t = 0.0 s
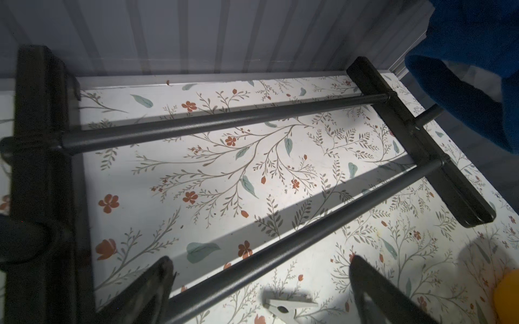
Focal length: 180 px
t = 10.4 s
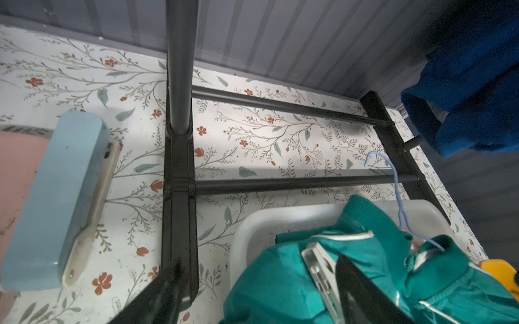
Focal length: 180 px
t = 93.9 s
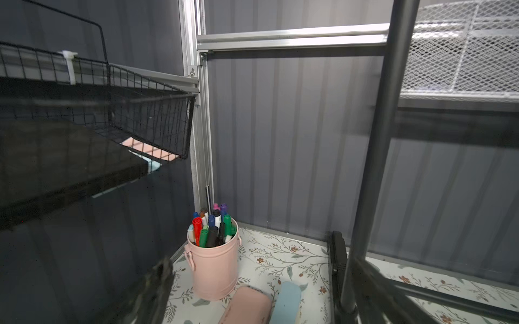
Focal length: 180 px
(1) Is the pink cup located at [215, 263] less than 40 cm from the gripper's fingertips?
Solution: Yes.
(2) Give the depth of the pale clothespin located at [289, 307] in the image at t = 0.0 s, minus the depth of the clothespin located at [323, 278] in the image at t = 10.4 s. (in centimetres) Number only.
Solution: 5.5
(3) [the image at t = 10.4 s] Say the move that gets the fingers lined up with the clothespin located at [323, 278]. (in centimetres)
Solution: 4.3 to the right / 3.2 down
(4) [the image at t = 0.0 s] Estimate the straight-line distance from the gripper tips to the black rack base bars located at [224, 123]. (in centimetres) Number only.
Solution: 16.8
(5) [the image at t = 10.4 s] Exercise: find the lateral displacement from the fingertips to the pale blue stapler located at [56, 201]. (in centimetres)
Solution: 17.2 to the left
